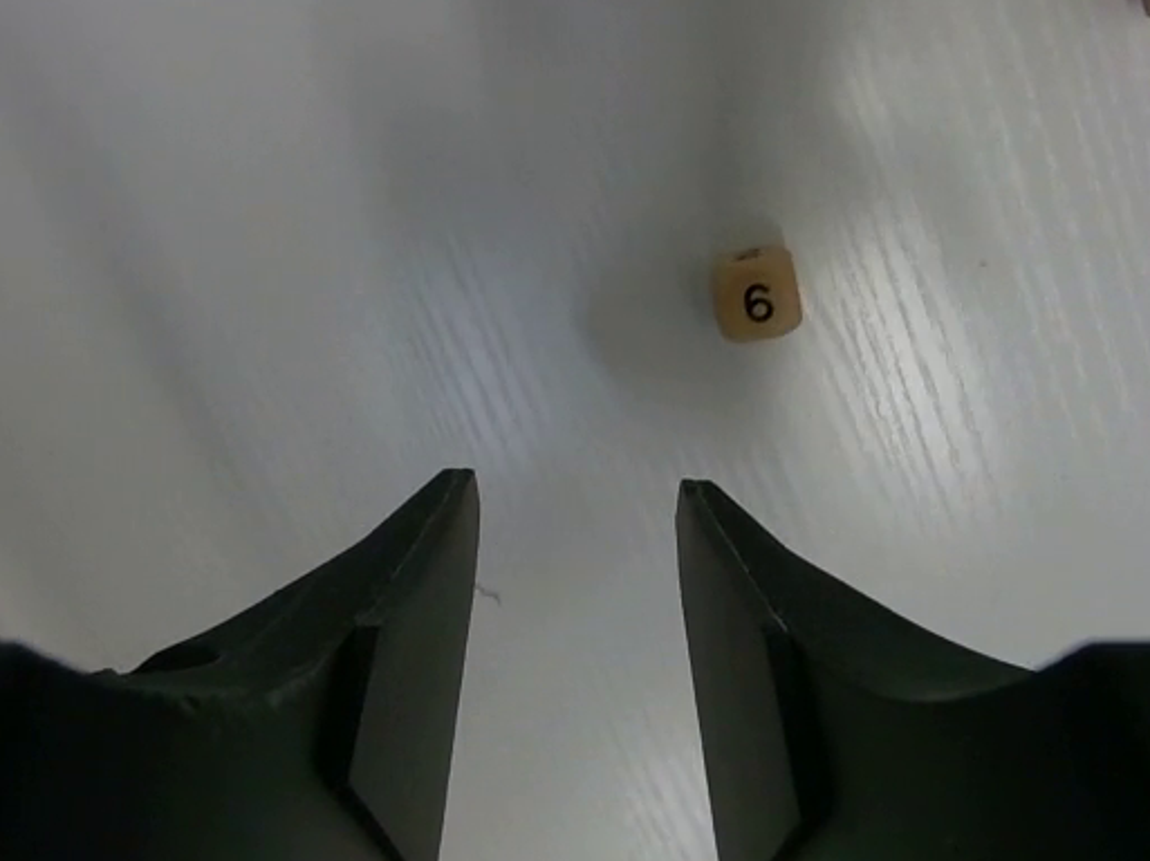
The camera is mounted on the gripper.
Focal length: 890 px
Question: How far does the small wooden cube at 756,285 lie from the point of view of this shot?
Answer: 164 millimeters, roughly.

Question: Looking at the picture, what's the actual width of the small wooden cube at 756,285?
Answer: Probably around 15 millimeters.

